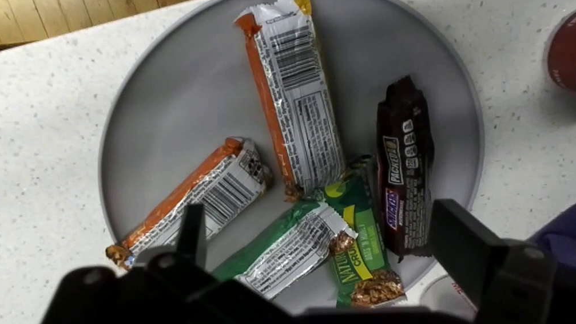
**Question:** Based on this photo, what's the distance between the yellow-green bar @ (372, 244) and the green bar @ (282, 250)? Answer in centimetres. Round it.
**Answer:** Roughly 6 cm

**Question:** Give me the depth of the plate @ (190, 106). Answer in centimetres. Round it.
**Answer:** Roughly 27 cm

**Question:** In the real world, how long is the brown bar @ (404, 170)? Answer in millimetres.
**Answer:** Roughly 124 mm

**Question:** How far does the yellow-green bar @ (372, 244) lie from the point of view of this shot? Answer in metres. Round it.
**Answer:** Roughly 0.29 m

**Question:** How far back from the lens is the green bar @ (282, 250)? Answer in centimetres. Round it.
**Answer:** Roughly 28 cm

